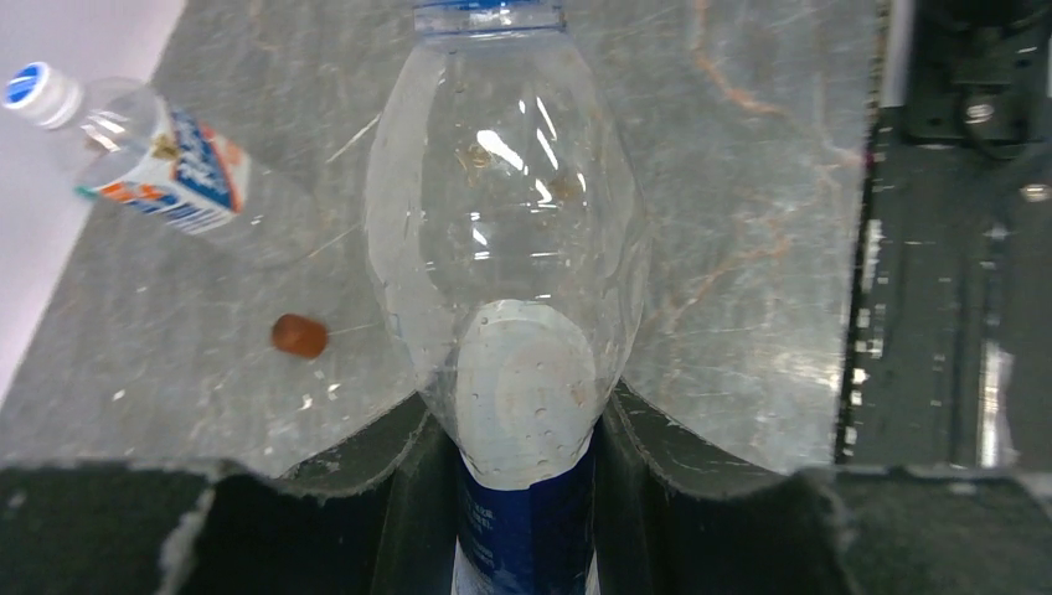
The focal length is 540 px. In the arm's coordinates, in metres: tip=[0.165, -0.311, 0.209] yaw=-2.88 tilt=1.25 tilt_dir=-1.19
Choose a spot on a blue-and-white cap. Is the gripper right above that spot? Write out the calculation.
Blue-and-white cap: pixel (41, 93)
Going straight down, the gripper lands at: (527, 366)
Error right in the picture ≈ -0.267 m
Error up in the picture ≈ 0.164 m
Picture right, in the arm's axes = (cos(yaw), sin(yaw)) = (cos(-2.88), sin(-2.88)) = (-0.966, -0.259)
Picture up, in the arm's axes = (-sin(yaw), cos(yaw)) = (0.259, -0.966)
Move = error right × picture right + error up × picture up = -0.267 × (-0.966, -0.259) + 0.164 × (0.259, -0.966) = (0.300, -0.089) m
Target = tip + move = (0.165, -0.311) + (0.300, -0.089) = (0.465, -0.400) m
Distance to move = √(0.300² + (-0.089)²) = 0.313 m
Lined up (within 0.02 m)? 0.313 ≥ 0.02, so no
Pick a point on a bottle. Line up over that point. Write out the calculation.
Bottle: pixel (140, 155)
Going straight down, the gripper lands at: (527, 366)
Error right in the picture ≈ -0.253 m
Error up in the picture ≈ 0.153 m
Picture right, in the arm's axes = (cos(yaw), sin(yaw)) = (cos(-2.88), sin(-2.88)) = (-0.966, -0.259)
Picture up, in the arm's axes = (-sin(yaw), cos(yaw)) = (0.259, -0.966)
Move = error right × picture right + error up × picture up = -0.253 × (-0.966, -0.259) + 0.153 × (0.259, -0.966) = (0.284, -0.082) m
Target = tip + move = (0.165, -0.311) + (0.284, -0.082) = (0.449, -0.393) m
Distance to move = √(0.284² + (-0.082)²) = 0.296 m
Lined up to begin with (within 0.02 m)? 0.296 ≥ 0.02, so no
